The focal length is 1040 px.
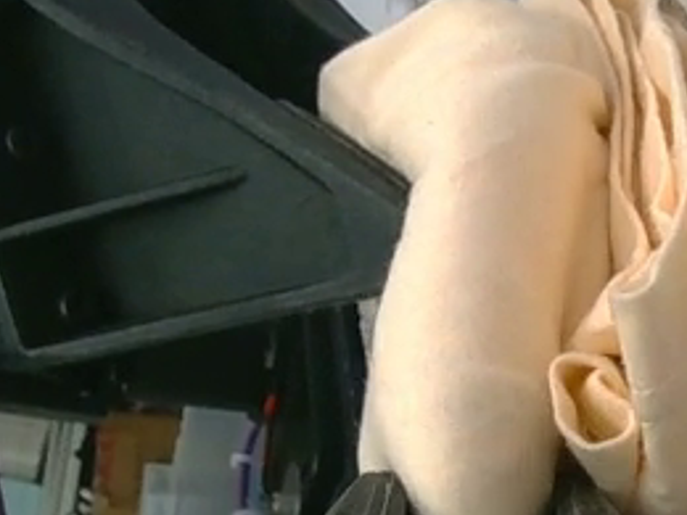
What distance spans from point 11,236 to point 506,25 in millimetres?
95

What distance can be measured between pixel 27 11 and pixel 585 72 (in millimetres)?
101

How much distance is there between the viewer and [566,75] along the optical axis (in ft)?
0.466

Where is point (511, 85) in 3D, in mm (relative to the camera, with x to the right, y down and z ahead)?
(23, -23, 141)

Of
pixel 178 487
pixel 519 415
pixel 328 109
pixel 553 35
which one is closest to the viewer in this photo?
pixel 519 415

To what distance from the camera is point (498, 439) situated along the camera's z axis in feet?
0.409

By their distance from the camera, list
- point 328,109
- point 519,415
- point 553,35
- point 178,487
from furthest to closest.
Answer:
point 178,487 > point 328,109 > point 553,35 > point 519,415

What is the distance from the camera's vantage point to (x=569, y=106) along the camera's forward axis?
140 mm

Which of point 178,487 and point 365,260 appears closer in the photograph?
point 365,260

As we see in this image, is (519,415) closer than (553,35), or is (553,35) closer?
(519,415)

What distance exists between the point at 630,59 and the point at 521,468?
61 mm

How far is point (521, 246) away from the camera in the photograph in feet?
0.437

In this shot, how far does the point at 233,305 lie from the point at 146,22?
0.047 m

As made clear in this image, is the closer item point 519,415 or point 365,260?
point 519,415

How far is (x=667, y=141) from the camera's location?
0.428 ft

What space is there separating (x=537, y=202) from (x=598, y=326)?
19 mm

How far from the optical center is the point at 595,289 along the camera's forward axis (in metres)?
0.134

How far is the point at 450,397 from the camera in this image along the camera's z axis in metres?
0.127

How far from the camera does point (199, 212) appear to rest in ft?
0.596

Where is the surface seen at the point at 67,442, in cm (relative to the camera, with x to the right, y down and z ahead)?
(-65.4, 45.0, 261.1)

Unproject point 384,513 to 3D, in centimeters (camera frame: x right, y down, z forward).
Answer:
(0.5, 3.1, 12.4)

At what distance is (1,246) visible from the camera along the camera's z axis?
0.634 feet

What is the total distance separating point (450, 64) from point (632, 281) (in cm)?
4.8
